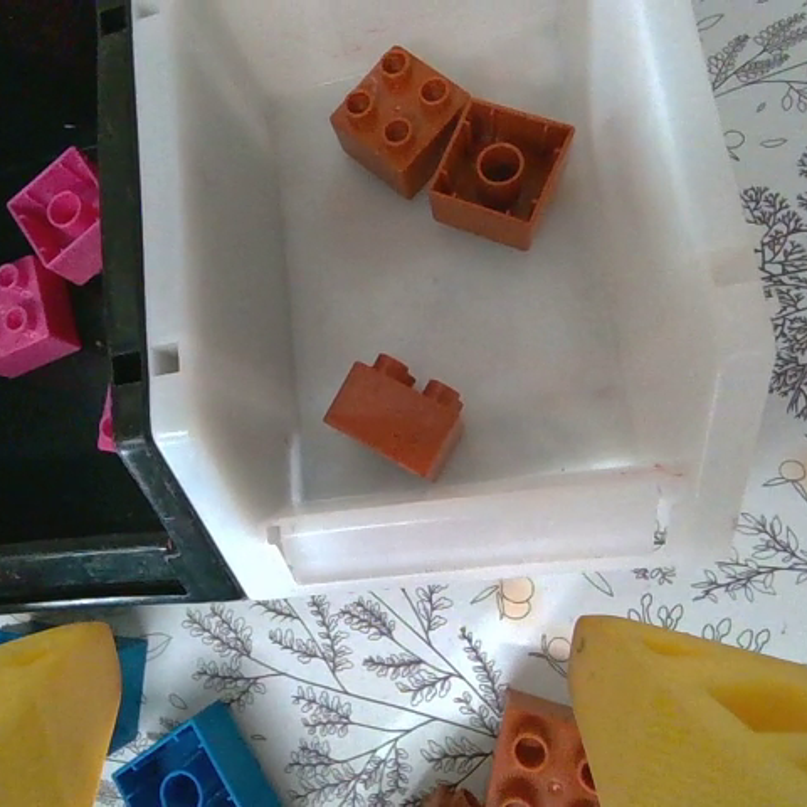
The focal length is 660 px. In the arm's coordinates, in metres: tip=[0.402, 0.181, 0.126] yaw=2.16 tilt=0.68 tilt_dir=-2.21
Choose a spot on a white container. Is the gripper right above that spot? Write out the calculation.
White container: at (464, 337)
Where the gripper would land: (437, 590)
Gap right in the picture ≈ 0.013 m
Gap up in the picture ≈ 0.077 m
Picture right, in the arm's axes = (cos(yaw), sin(yaw)) = (cos(2.16), sin(2.16)) = (-0.556, 0.831)
Picture up, in the arm's axes = (-sin(yaw), cos(yaw)) = (-0.831, -0.556)
Move = gap right × picture right + gap up × picture up = 0.013 × (-0.556, 0.831) + 0.077 × (-0.831, -0.556) = (-0.071, -0.032) m
New position = tip + move = (0.402, 0.181) + (-0.071, -0.032) = (0.331, 0.149) m
Distance to move = √((-0.071)² + (-0.032)²) = 0.078 m
Lined up (within 0.02 m)? 0.078 ≥ 0.02, so no
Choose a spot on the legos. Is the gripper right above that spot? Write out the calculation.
Legos: at (15, 315)
Where the gripper would land: (437, 590)
Gap right in the picture ≈ -0.134 m
Gap up in the picture ≈ 0.091 m
Picture right, in the arm's axes = (cos(yaw), sin(yaw)) = (cos(2.16), sin(2.16)) = (-0.556, 0.831)
Picture up, in the arm's axes = (-sin(yaw), cos(yaw)) = (-0.831, -0.556)
Move = gap right × picture right + gap up × picture up = -0.134 × (-0.556, 0.831) + 0.091 × (-0.831, -0.556) = (-0.001, -0.162) m
New position = tip + move = (0.402, 0.181) + (-0.001, -0.162) = (0.401, 0.019) m
Distance to move = √((-0.001)² + (-0.162)²) = 0.162 m
Lined up (within 0.02 m)? 0.162 ≥ 0.02, so no
